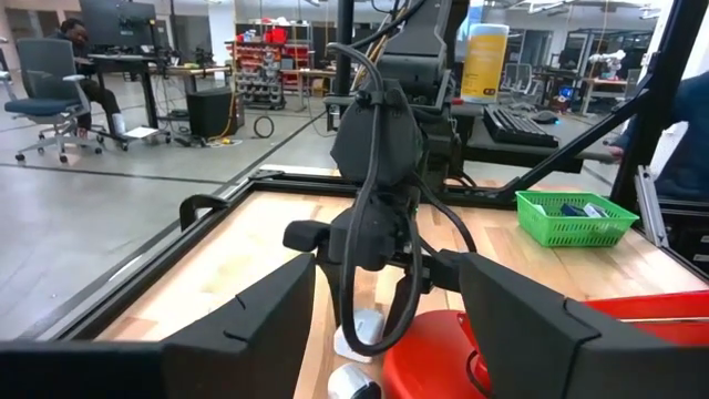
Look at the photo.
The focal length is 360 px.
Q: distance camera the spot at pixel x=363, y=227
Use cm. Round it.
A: 27 centimeters
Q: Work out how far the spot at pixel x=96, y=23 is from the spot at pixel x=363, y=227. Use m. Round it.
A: 4.20 meters
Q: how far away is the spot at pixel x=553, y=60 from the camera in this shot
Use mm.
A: 4233 millimeters
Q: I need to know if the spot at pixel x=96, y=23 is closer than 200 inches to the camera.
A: Yes
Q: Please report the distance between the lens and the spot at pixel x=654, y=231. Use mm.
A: 587 millimeters
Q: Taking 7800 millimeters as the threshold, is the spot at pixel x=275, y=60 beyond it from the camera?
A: No
